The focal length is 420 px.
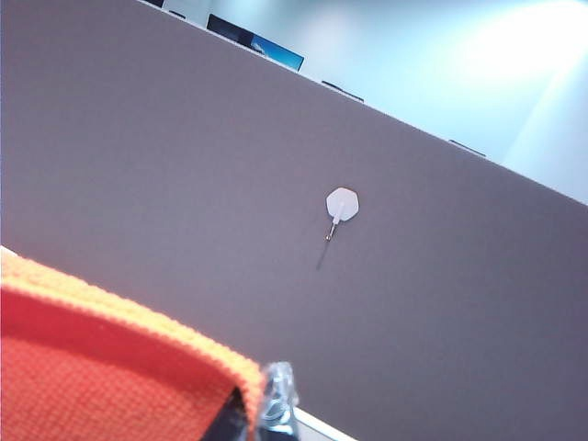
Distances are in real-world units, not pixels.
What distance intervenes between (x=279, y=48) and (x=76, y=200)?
11.136 ft

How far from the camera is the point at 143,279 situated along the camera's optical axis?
0.47 meters

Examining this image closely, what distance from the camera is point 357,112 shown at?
37.4cm

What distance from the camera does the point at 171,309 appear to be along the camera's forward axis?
1.539 ft

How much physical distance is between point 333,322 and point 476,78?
377.4cm

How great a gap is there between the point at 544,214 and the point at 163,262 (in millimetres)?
373

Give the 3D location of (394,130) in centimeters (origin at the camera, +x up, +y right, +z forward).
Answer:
(7.9, 8.4, 37.0)

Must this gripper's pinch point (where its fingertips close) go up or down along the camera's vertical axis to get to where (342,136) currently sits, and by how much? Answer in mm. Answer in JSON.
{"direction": "up", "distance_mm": 113}

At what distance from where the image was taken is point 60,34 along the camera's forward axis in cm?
41.9

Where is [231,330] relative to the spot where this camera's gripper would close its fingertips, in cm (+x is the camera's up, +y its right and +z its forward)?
(-8.4, -6.6, 36.1)

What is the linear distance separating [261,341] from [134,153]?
0.781ft

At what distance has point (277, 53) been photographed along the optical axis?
138.79 inches

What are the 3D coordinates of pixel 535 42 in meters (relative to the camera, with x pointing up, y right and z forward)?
(1.464, 1.956, 3.477)

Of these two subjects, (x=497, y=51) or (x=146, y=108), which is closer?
(x=146, y=108)

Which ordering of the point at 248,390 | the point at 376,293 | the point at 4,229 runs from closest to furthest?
the point at 248,390, the point at 376,293, the point at 4,229

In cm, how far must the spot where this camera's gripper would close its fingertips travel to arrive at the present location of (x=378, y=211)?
30.9

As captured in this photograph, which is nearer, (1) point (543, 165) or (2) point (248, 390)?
(2) point (248, 390)

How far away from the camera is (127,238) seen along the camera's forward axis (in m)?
0.46

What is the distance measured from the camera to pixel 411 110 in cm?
382.4

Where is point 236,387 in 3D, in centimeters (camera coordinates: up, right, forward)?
(-3.7, -1.4, 9.1)

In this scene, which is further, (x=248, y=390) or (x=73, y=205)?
(x=73, y=205)

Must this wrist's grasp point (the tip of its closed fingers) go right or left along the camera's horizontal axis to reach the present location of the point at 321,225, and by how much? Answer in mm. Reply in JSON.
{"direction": "right", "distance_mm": 30}

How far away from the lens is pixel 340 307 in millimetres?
421

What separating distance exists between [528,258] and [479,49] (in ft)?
12.40

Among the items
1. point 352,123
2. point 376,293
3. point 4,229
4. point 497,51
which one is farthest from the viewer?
point 497,51

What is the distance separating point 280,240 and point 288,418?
0.34 metres

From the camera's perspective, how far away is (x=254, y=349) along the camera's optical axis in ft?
1.50
